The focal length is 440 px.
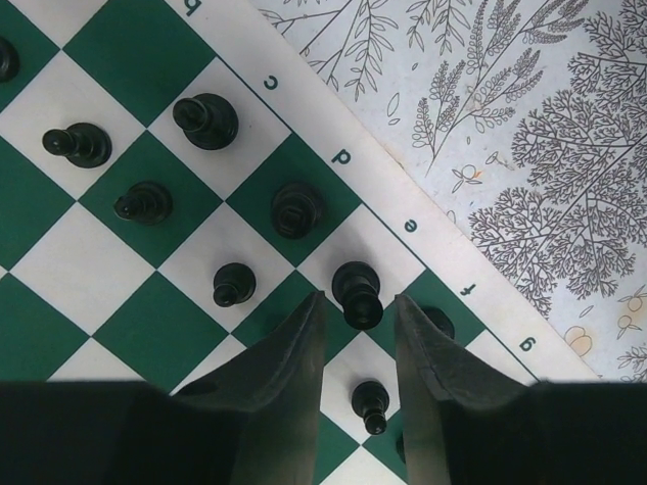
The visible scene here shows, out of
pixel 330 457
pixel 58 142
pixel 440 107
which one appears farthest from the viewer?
pixel 330 457

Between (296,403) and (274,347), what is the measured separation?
15 millimetres

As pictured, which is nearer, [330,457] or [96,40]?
[96,40]

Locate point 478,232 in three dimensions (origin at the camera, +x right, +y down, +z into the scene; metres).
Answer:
(0.063, -0.004, 0.172)

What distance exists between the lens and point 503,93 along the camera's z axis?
0.539ft

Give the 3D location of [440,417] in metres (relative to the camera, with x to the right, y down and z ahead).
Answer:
(0.016, 0.024, 0.059)

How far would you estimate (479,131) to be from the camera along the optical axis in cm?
16.7

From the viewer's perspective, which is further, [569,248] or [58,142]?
[569,248]

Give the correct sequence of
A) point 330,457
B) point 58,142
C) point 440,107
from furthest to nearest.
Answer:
point 330,457, point 440,107, point 58,142

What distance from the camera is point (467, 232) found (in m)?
0.172

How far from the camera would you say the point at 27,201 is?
16.9cm

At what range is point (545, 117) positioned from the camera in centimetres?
16.6

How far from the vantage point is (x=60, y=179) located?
16.8 centimetres

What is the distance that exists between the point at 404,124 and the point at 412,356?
0.341 ft

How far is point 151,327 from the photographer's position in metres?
0.177

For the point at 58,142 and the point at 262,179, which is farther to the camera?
the point at 262,179

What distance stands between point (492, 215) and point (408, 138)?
46 mm

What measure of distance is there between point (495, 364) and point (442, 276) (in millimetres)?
46

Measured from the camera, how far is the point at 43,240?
6.76 inches

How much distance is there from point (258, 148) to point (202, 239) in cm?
4.0

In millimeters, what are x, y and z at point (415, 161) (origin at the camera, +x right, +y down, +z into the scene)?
(36, -31, 168)

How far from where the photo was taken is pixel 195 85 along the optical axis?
16.3 cm

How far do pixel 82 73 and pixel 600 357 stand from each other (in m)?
0.236
